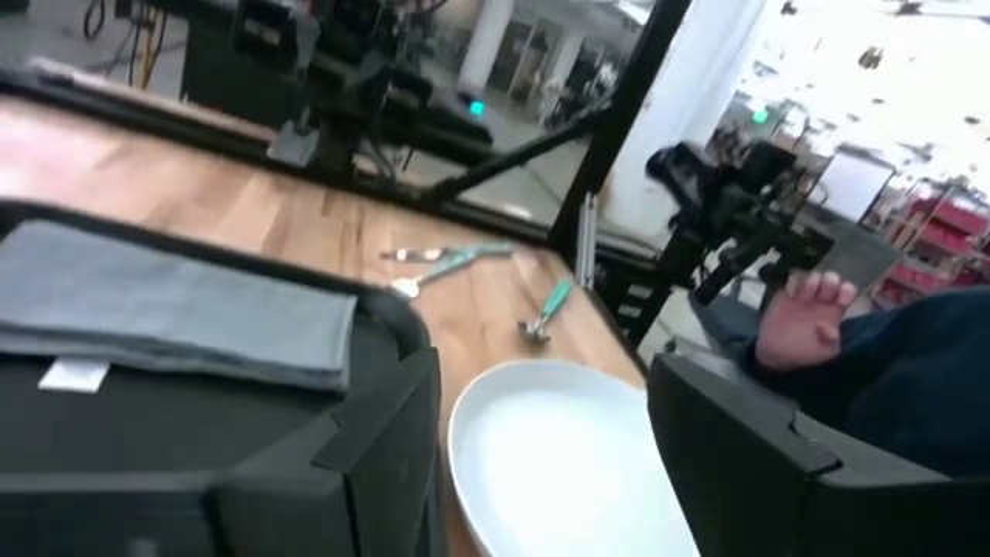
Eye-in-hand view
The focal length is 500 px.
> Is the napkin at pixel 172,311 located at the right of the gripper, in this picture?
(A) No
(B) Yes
(A) No
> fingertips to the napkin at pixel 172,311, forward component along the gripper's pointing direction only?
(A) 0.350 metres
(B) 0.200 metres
(B) 0.200 metres
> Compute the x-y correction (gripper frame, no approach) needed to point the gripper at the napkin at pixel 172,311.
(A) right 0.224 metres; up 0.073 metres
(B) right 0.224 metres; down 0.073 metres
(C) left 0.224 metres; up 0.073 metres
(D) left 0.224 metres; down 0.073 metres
(D) left 0.224 metres; down 0.073 metres
